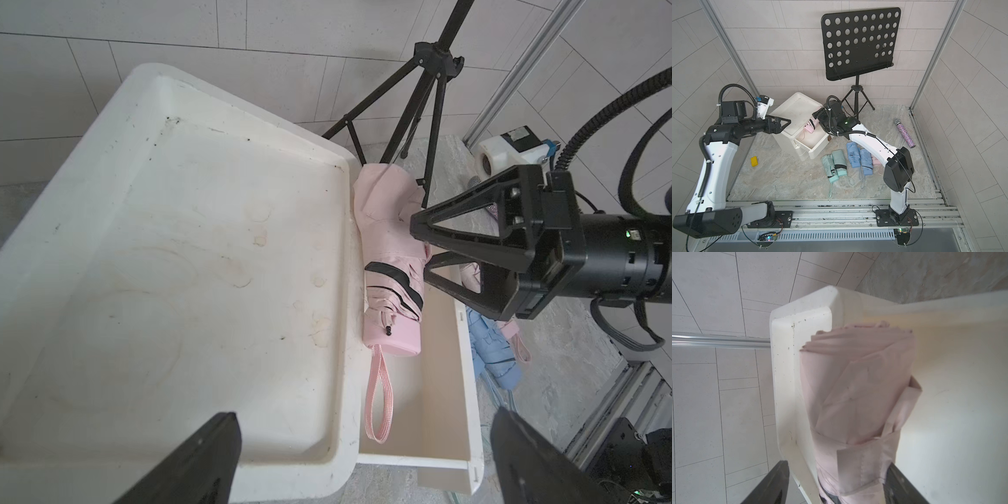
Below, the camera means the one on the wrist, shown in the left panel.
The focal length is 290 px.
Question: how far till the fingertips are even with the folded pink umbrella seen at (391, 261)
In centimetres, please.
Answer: 14.9

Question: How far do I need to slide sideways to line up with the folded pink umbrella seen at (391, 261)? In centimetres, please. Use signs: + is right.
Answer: 1.9

